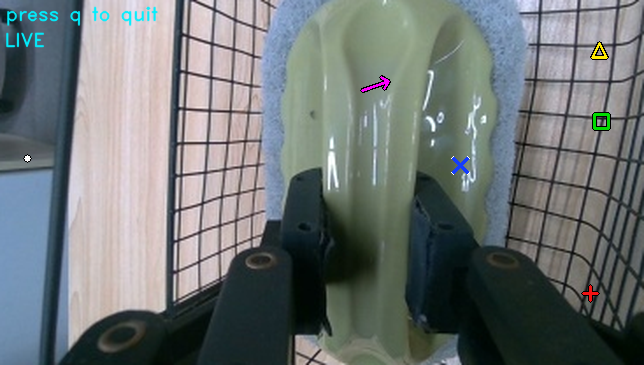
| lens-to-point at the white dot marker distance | 115 cm |
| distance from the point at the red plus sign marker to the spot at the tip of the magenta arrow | 14 cm |
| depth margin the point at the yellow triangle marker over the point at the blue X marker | 5 cm |
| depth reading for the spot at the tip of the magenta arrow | 8 cm |
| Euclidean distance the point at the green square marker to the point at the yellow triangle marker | 3 cm |
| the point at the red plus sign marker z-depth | 15 cm |
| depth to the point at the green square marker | 14 cm |
